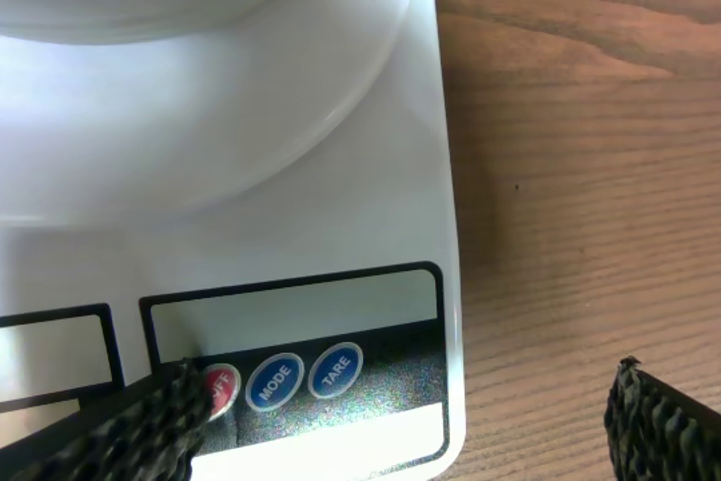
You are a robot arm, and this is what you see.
- What's the remaining forward stroke to the blue TARE button at (334, 370)?
- 10 mm
- Operator question: is the blue TARE button at (334, 370) on the right of the gripper?
(1) Yes
(2) No
- 2
- Is the red round button at (222, 388) leftwards compared to the claw?
(1) Yes
(2) No
- 1
- How far forward, along the gripper's axis, is the blue MODE button at (277, 381) from the tips of the jaws?
- 6 mm
- How far is the flat white digital scale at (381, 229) in front of your fingers, counting only the direction they point?
(1) 13 mm
(2) 7 mm
(3) 25 mm
(4) 47 mm
- 3
- Give the horizontal offset in the image from the fingertips to the blue MODE button at (277, 381).
(1) right: 31 mm
(2) left: 31 mm
- 2
- lateral/vertical alignment correction for the flat white digital scale
(1) left: 7 mm / down: 29 mm
(2) left: 7 mm / up: 29 mm
- 2
